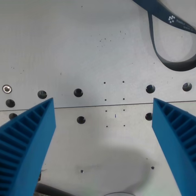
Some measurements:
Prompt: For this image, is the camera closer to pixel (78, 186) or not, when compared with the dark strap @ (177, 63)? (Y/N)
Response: N

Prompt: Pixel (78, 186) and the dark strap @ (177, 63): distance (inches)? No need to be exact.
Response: Straight line: 14 inches.

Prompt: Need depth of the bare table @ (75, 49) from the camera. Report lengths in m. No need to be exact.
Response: It's 0.45 metres away.

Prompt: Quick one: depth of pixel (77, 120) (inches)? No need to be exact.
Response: Its depth is about 20 inches.

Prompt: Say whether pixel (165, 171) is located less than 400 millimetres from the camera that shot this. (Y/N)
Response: N

